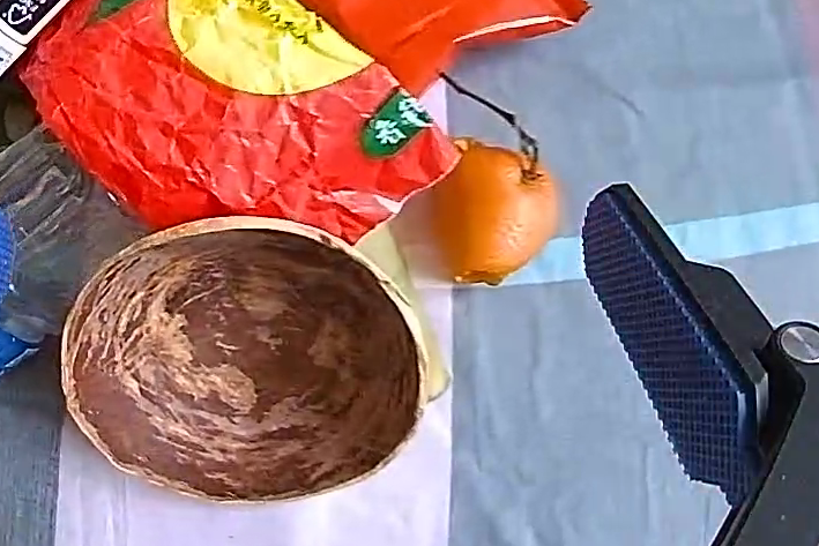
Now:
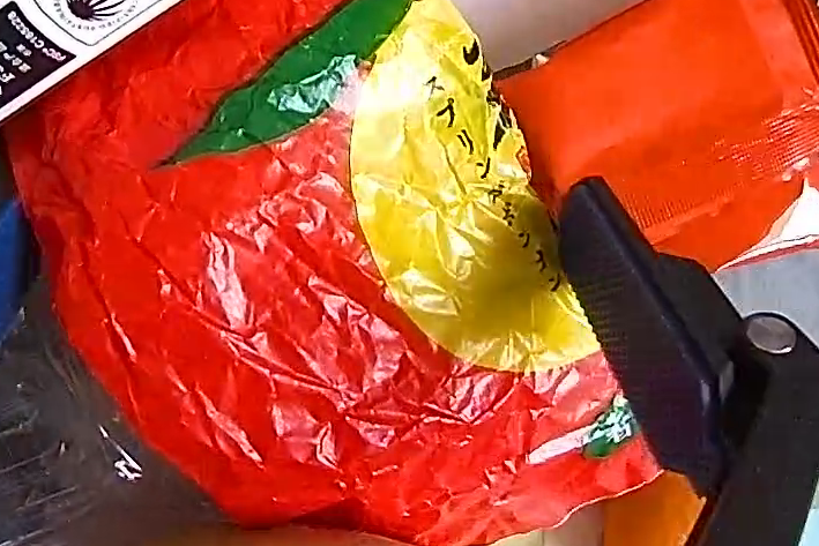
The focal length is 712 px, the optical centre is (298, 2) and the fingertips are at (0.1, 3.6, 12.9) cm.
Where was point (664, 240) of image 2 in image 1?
[411, 37]
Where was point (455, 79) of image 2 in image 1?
out of view
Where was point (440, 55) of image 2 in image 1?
out of view
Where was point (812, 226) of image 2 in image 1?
[520, 17]
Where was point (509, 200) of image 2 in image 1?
[259, 0]
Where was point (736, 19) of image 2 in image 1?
out of view
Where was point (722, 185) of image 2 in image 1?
[444, 1]
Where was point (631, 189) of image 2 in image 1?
[384, 15]
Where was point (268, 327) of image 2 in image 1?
[132, 91]
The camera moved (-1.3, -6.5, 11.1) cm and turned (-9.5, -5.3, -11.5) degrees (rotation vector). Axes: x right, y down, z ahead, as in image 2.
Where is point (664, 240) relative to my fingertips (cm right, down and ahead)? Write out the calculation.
In image 1: (411, 37)
Lens distortion: too large to triangulate
Estimated depth: about 12.4 cm
Right of the camera: about 7.4 cm
Down from the camera: about 4.8 cm
From the fingertips = (right, down, depth) - fingertips = (7.4, 4.8, 12.4) - (0.1, 3.6, 12.9) = (7.3, 1.2, -0.5) cm
If I closed now, would that point be between the fingertips? no
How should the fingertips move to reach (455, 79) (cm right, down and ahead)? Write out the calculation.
In image 1: out of view, so can't triangulate
Estimated depth: about 11.2 cm
Right of the camera = (x - centre x) * depth / focal length = (455 - 298) * 11.2 / 712 = 2.5 cm
Down from the camera = (y - centre y) * depth / focal length = (79 - 2) * 11.2 / 712 = 1.2 cm
From the fingertips = (right, down, depth) - fingertips = (2.5, 1.2, 11.2) - (0.1, 3.6, 12.9) = (2.4, -2.4, -1.7) cm
If I closed now, would that point be between the fingertips? no
